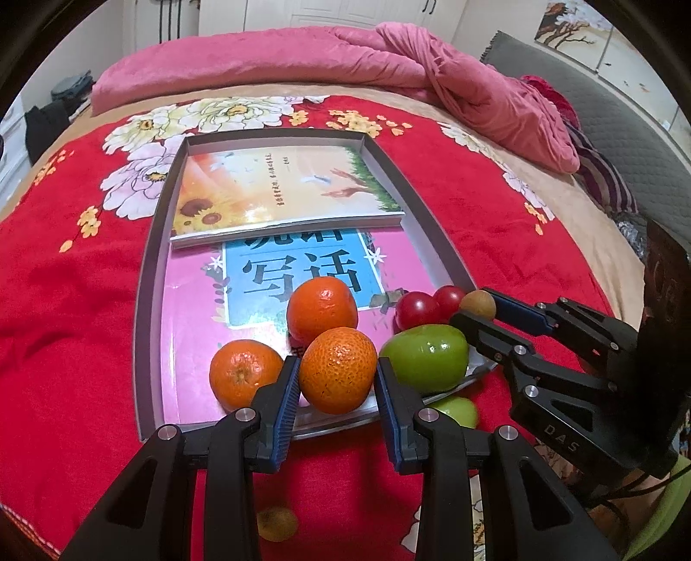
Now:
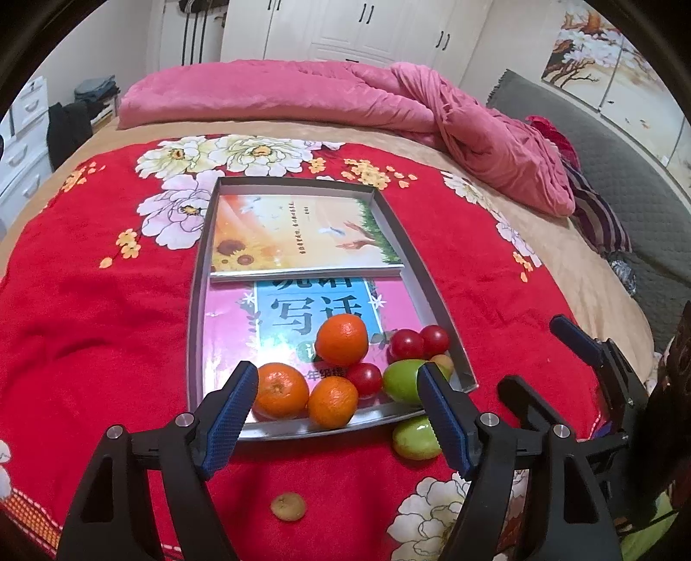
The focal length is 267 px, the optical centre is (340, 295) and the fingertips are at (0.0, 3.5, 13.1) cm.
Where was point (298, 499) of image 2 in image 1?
[285, 514]
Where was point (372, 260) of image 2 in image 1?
[365, 207]
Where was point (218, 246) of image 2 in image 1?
[182, 208]
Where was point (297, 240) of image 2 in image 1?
[274, 192]
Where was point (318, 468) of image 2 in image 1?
[311, 473]
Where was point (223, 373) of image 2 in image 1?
[186, 356]
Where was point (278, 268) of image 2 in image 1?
[250, 223]
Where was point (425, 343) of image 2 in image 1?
[440, 307]
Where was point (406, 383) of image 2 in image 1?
[420, 359]
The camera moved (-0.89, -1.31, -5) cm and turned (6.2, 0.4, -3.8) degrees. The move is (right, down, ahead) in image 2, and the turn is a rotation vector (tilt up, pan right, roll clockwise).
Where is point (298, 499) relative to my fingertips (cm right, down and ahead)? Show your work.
Same point in image 1: (285, 514)
Lens distortion: too large to triangulate
Depth by eye ≈ 14.0 cm
Right of the camera ≈ -2.9 cm
Down from the camera ≈ 13.8 cm
From the fingertips = (right, down, depth) - fingertips = (-2.9, 13.8, 14.0) - (0.0, 3.5, 13.1) = (-2.9, 10.3, 0.9) cm
If I closed now, would that point be between the fingertips? no
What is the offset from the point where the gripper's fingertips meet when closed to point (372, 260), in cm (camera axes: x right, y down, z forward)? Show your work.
Same point in image 1: (365, 207)
Lens distortion: too large to triangulate
Depth by eye ≈ 28.8 cm
Right of the camera = (x - centre x) × depth / focal length = (372 - 340) × 28.8 / 267 = 3.5 cm
Down from the camera = (y - centre y) × depth / focal length = (260 - 295) × 28.8 / 267 = -3.8 cm
From the fingertips = (right, down, depth) - fingertips = (3.5, -3.8, 28.8) - (0.0, 3.5, 13.1) = (3.5, -7.3, 15.7) cm
If I closed now, would that point be between the fingertips? no
